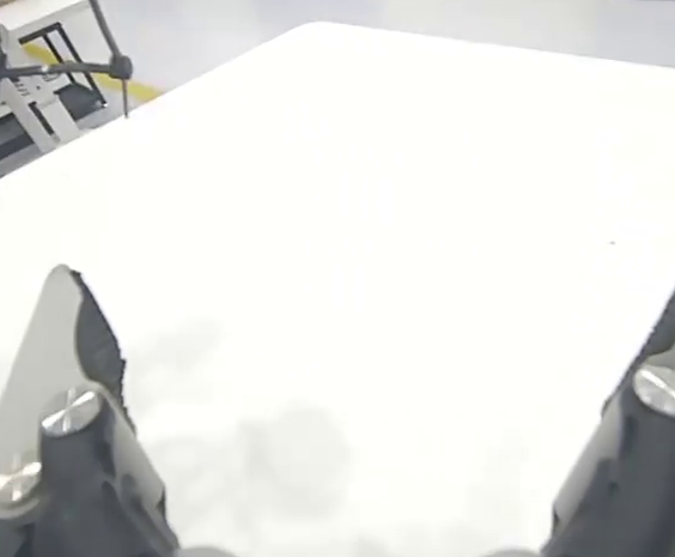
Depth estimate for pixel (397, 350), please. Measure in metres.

0.308

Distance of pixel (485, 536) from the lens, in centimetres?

23.0

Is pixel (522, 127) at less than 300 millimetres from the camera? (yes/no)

no

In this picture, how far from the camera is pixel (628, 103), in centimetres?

39.8

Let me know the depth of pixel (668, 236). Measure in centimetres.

30.0

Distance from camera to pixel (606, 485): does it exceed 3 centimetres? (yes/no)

yes

